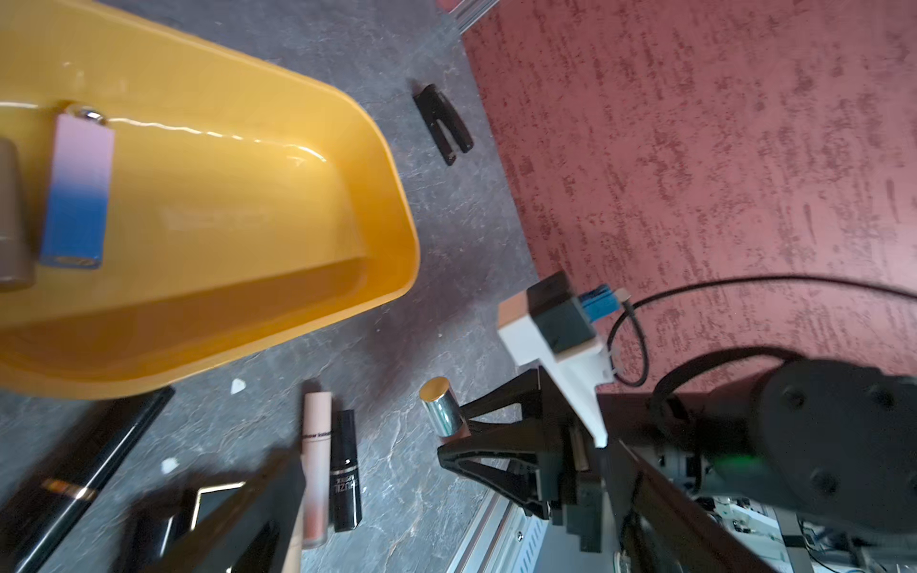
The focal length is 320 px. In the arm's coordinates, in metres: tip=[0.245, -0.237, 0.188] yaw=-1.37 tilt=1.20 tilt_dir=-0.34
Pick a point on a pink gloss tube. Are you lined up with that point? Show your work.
Pink gloss tube: at (316, 404)
Spot straight below the gripper: (218, 460)
Offset right in the image ≈ 0.049 m
Offset up in the image ≈ 0.034 m
Image right, in the arm's axes = (cos(yaw), sin(yaw)) = (cos(-1.37), sin(-1.37)) = (0.199, -0.980)
Image up, in the arm's axes = (-sin(yaw), cos(yaw)) = (0.980, 0.199)
Move = offset right × image right + offset up × image up = 0.049 × (0.199, -0.980) + 0.034 × (0.980, 0.199) = (0.043, -0.041) m
Goal = tip + move = (0.245, -0.237) + (0.043, -0.041) = (0.288, -0.278) m
Length of the move = √(0.043² + (-0.041)²) = 0.059 m
Lined up (within 0.02 m)? 0.059 ≥ 0.02, so no
